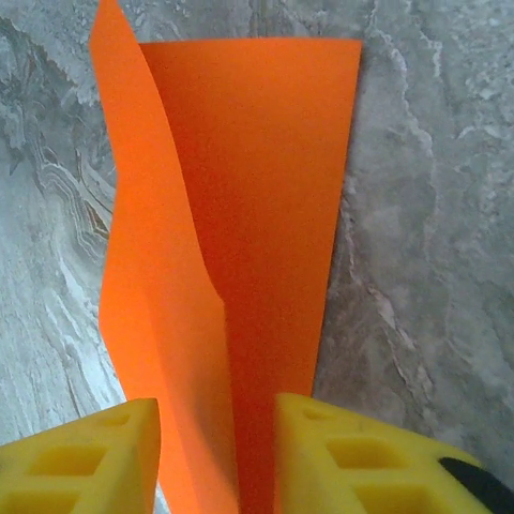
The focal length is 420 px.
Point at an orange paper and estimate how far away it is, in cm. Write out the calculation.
Pixel: (228, 131)
Endpoints: (164, 491), (226, 40)
Size in pixels = √((226 - 164)² + (491 - 40)²) = 455 px
True size ≈ 15.0 cm
Depth = focal length · true size / size in pixels = 420 · 15.0 / 455 = 13.8 cm
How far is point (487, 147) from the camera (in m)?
0.089
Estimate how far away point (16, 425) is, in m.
0.224
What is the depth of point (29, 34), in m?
0.219
